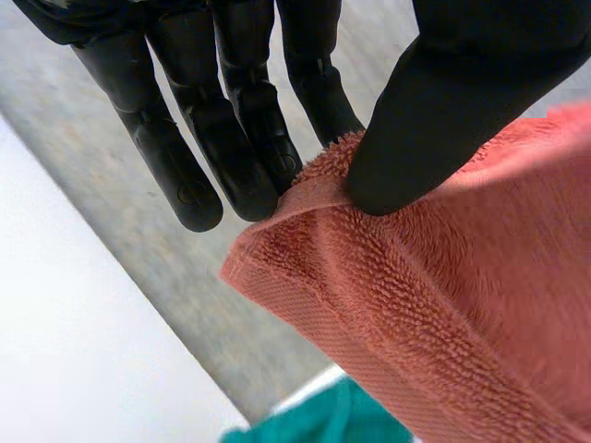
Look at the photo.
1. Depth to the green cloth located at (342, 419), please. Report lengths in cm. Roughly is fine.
41
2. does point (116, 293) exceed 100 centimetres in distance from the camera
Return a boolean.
False
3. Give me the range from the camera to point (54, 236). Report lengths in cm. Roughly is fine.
61
